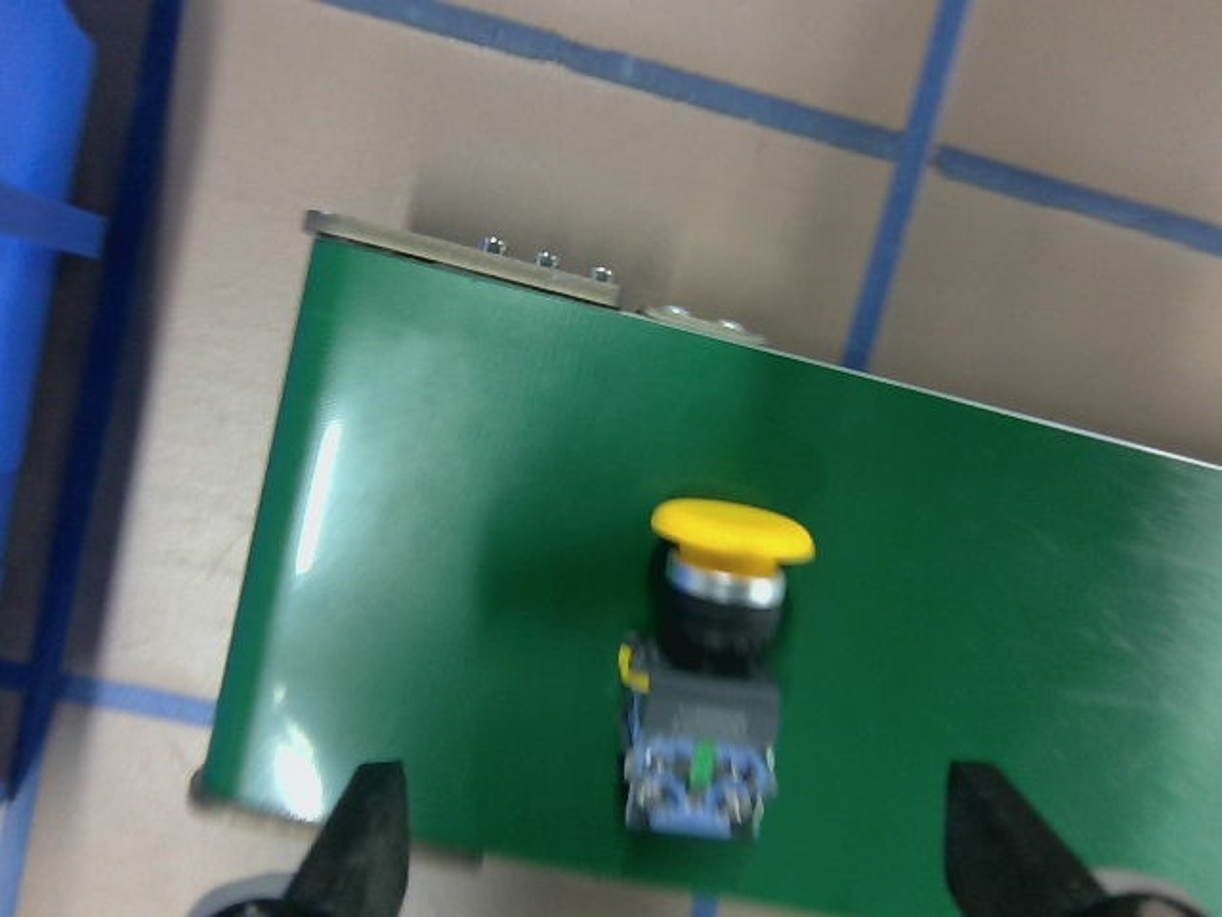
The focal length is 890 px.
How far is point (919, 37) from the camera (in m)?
0.289
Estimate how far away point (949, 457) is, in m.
0.236
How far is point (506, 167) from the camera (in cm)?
28.5
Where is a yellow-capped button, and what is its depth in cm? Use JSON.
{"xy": [739, 539], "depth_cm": 22.1}
